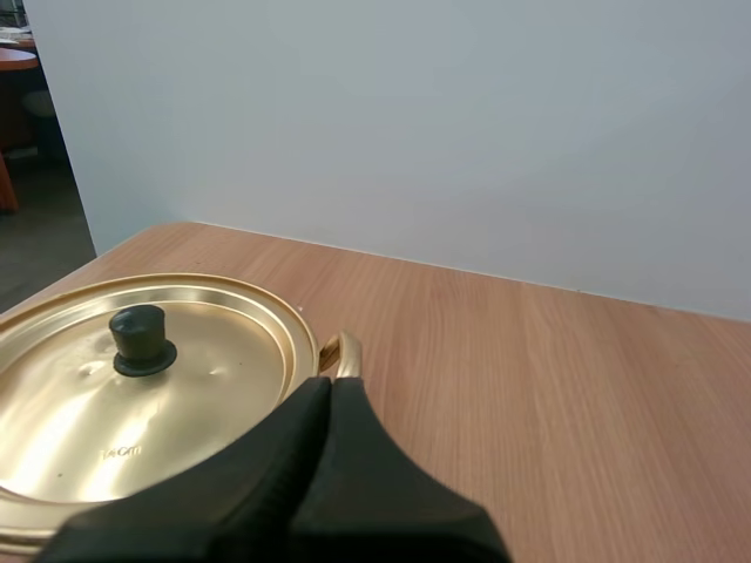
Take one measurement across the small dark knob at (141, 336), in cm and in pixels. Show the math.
Real span ≈ 3.4 cm
Endpoints: (137, 305), (147, 374)
Span in pixels = √((147 - 137)² + (374 - 305)²) = 70 px
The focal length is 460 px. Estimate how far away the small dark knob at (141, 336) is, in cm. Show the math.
Depth = focal length · real span / span in pixels = 460 · 3.4 / 70 = 22.3 cm
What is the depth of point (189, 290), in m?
0.264
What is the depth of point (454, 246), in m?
0.489
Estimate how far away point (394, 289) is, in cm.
44.6
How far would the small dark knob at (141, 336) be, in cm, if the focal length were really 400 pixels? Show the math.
Depth = focal length · real span / span in pixels = 400 · 3.4 / 70 = 19.4 cm
